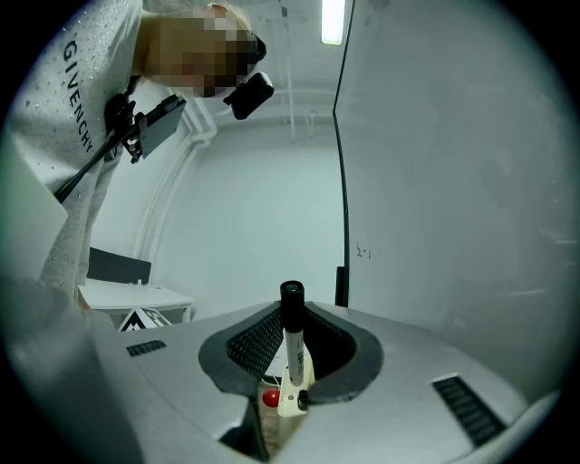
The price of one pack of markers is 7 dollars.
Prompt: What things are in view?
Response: Gripper jaws, a marker, a red object, a person, a white table, a wall.

Prompt: the depth at the spot at (275, 208) in m? Roughly is fine.
Response: 1.6 meters

Prompt: How far is it from the spot at (322, 251) over to the whiteboard marker @ (291, 341) in m? Roughly is fine.
Response: 1.4 meters

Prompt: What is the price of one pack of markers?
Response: 7 dollars.

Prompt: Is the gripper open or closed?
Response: The gripper is partly open, with a gap between its jaws.

Prompt: Determine whether the spot at (250, 262) is positioned farther from the camera than the whiteboard marker @ (291, 341). Yes or no?
Response: yes

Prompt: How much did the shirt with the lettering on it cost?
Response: Can't tell from the photo.

